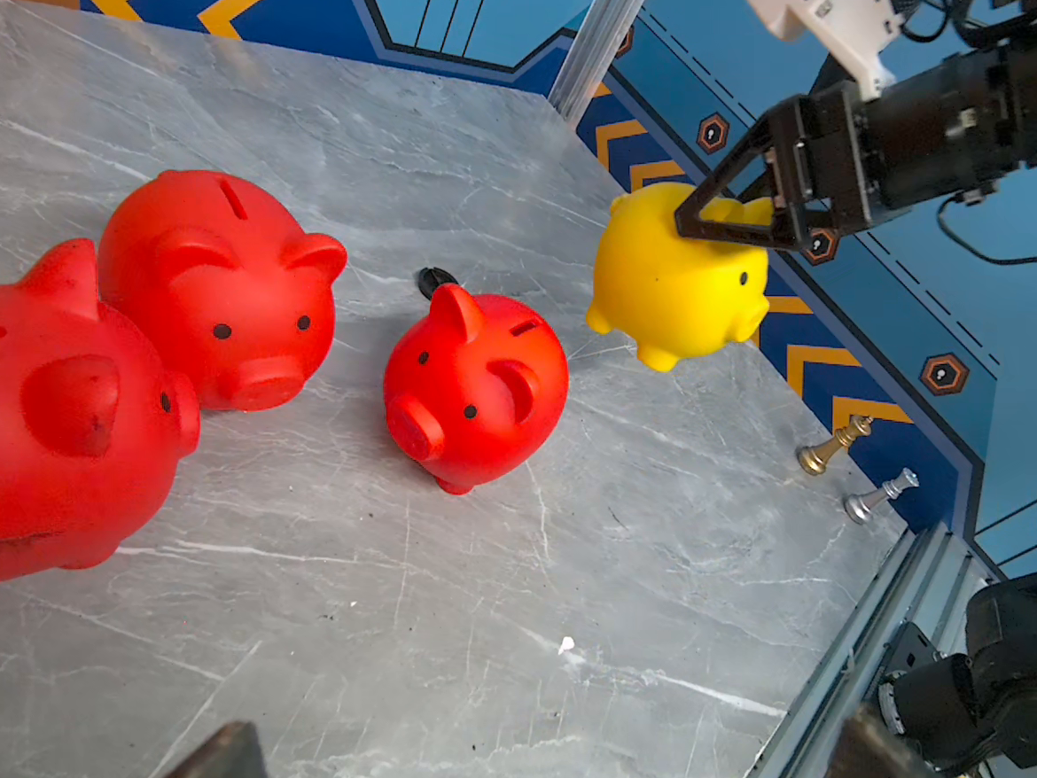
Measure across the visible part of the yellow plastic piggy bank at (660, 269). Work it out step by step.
True size: about 11.3 cm
Edge pixels: (605, 233), (754, 332)
Size in pixels = sqrt((754 - 605)^2 + (332 - 233)^2) = 179 px
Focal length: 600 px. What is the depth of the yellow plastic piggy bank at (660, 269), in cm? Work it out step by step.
Depth = focal length * true size / size in pixels = 600 * 11.3 / 179 = 37.9 cm
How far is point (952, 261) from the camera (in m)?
0.640
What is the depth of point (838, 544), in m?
0.565
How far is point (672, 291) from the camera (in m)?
0.364
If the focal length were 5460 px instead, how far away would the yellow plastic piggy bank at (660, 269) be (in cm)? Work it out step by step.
Depth = focal length * true size / size in pixels = 5460 * 11.3 / 179 = 344.7 cm
